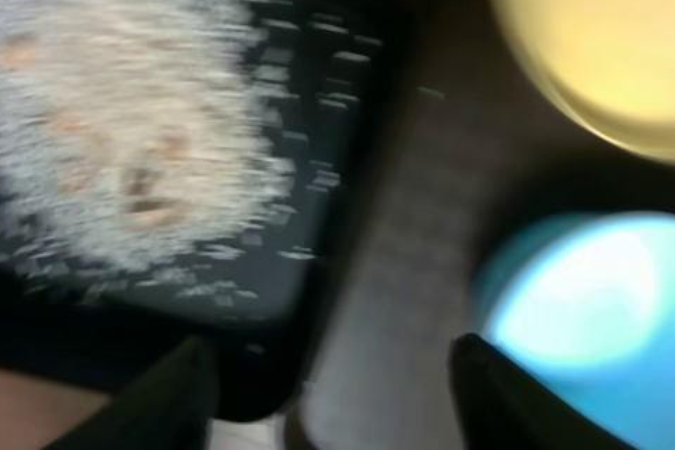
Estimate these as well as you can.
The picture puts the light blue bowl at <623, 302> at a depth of 9.0 in.
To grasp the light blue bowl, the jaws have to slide right.
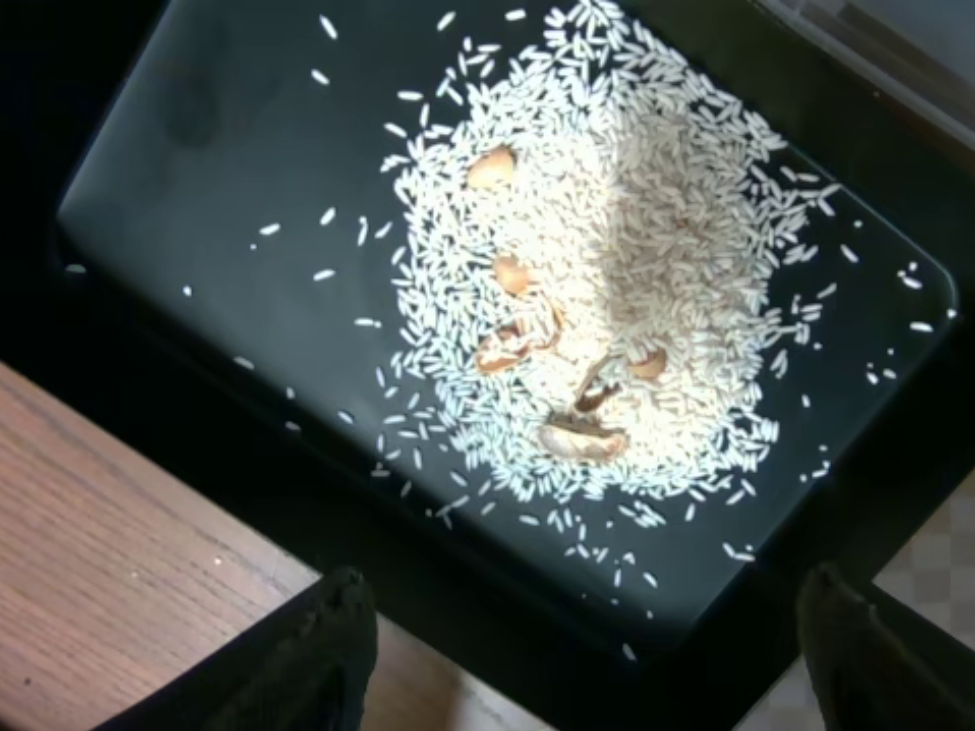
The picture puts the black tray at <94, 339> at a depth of 7.9 in.
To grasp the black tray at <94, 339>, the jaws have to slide left.
